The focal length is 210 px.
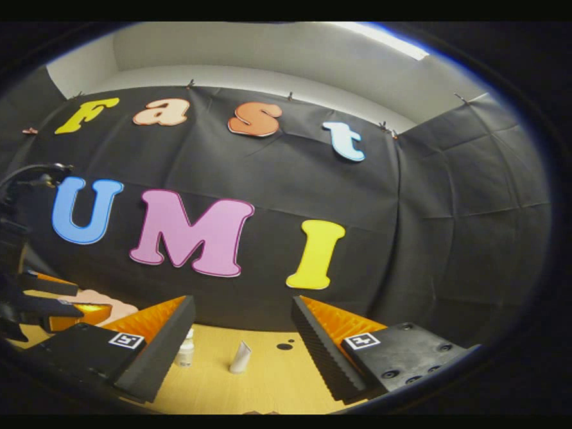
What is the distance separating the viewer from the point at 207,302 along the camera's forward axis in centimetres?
57.1

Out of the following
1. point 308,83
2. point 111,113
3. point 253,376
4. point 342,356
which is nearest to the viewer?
point 342,356

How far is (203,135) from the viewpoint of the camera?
656 mm

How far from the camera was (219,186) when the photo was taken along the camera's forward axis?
634 millimetres

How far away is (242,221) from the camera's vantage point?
2.065ft

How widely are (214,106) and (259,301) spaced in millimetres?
888

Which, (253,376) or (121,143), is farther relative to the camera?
(121,143)

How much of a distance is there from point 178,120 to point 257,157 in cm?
37.9

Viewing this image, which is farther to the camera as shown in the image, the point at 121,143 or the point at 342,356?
the point at 121,143

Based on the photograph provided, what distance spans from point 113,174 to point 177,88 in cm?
54.5

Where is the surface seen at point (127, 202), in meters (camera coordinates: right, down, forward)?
(-0.524, -0.054, 0.530)

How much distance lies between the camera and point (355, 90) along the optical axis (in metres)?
1.573

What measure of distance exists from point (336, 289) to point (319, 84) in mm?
1797

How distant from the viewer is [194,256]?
566mm

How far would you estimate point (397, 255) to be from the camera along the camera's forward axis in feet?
2.520

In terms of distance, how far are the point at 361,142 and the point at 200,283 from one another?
94.6cm

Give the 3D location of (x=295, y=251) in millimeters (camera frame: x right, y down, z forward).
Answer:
(34, 137, 661)

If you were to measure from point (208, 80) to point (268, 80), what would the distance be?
0.468 metres

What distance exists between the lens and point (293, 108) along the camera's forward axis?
826 millimetres

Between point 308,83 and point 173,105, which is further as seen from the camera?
point 308,83

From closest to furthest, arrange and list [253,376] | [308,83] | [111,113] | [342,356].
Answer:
1. [342,356]
2. [253,376]
3. [111,113]
4. [308,83]

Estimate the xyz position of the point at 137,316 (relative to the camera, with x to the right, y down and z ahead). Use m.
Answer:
(-0.083, 0.068, 0.080)

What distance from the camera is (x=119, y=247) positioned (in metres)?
0.494
